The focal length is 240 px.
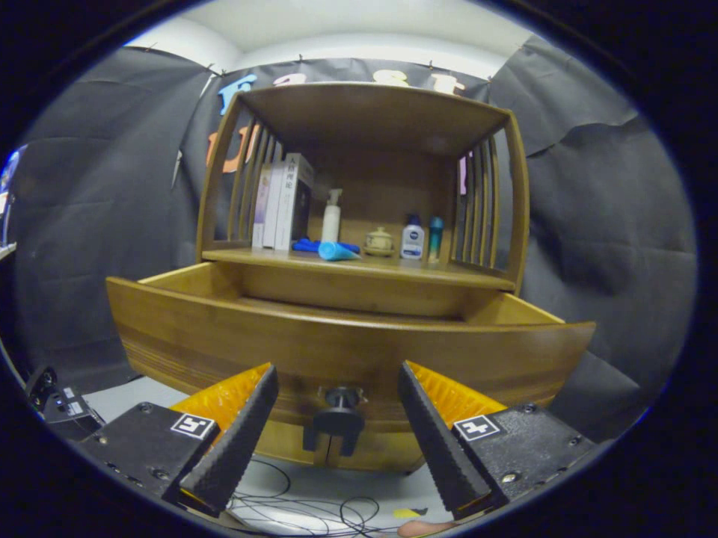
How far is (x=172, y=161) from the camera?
0.791 meters

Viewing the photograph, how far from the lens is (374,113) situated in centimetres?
42.4

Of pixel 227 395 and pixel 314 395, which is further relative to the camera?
pixel 314 395

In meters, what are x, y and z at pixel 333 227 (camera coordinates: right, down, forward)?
(-0.067, -0.126, 0.625)

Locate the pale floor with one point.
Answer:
(136,391)

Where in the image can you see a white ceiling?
(345, 26)

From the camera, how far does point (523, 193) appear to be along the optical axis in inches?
11.90

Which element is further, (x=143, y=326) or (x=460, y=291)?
(x=460, y=291)

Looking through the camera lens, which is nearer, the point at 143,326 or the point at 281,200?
the point at 143,326

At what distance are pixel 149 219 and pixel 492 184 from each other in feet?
4.247

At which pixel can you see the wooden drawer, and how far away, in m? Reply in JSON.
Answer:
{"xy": [345, 347], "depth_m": 0.149}

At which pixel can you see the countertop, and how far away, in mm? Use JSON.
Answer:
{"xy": [367, 267], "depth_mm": 342}

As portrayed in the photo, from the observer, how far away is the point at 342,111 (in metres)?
0.422

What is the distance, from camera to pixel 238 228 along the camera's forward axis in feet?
1.591

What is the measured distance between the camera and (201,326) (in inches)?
5.81

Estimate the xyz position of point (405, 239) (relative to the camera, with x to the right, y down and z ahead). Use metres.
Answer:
(0.126, -0.091, 0.635)

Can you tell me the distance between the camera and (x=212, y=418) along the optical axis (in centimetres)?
6.7

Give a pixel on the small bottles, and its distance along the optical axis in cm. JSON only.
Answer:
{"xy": [413, 241], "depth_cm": 63.4}

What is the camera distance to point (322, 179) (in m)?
0.658

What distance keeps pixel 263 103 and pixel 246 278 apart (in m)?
0.445

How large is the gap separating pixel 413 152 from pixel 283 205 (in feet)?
1.386

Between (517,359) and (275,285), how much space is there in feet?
1.372
